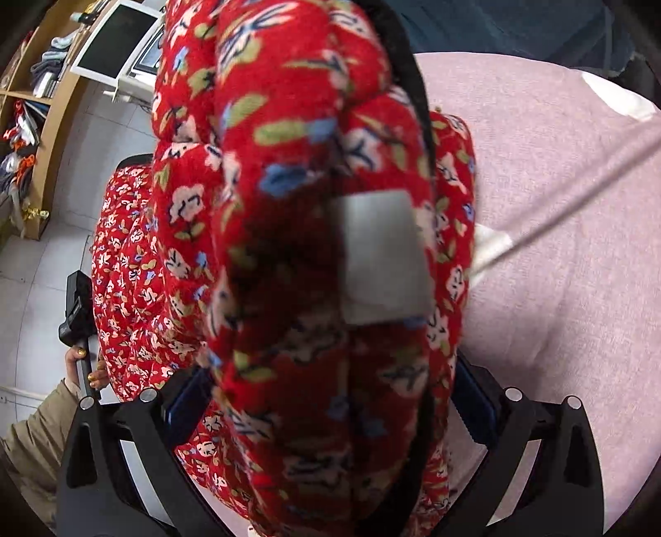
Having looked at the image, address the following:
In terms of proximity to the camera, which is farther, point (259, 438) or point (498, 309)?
point (498, 309)

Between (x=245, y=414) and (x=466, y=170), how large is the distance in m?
0.11

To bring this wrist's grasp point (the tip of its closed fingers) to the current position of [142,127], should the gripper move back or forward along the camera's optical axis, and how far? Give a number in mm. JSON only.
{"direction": "forward", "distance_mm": 856}

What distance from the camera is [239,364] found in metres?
0.05

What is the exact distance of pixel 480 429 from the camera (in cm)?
6.5

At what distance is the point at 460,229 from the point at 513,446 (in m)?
0.07

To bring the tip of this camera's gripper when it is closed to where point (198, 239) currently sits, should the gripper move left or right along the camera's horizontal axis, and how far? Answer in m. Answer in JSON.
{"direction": "left", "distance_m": 0.043}

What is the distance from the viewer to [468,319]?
101 mm

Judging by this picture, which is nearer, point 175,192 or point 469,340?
point 175,192

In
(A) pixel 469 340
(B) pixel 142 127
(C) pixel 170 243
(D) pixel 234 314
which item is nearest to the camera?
(D) pixel 234 314

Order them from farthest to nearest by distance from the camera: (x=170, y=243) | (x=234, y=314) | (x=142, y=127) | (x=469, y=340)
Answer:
(x=142, y=127) → (x=469, y=340) → (x=170, y=243) → (x=234, y=314)

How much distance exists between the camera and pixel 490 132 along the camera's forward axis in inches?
3.70

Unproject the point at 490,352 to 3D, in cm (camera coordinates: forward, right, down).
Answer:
(9.2, 7.1, 3.7)

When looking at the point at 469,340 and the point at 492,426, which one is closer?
the point at 492,426

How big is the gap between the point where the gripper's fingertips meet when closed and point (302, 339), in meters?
0.08

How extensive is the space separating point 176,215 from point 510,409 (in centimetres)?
12.4

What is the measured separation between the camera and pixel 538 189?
0.255 feet

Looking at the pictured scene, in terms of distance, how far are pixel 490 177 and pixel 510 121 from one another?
0.114 ft

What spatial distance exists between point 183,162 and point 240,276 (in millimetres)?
46

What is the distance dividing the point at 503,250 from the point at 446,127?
2.22 inches

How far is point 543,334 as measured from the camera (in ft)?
0.24

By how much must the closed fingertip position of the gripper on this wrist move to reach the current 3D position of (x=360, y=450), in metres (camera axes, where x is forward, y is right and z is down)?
(-0.074, 0.007, 0.012)

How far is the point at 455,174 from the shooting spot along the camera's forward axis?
82mm

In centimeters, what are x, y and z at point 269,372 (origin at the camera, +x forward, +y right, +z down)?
(4.9, -1.3, 2.2)

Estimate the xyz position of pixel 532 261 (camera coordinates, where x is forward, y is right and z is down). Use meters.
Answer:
(0.080, 0.083, -0.003)

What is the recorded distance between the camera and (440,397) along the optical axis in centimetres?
7.5

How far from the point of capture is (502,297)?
0.293 feet
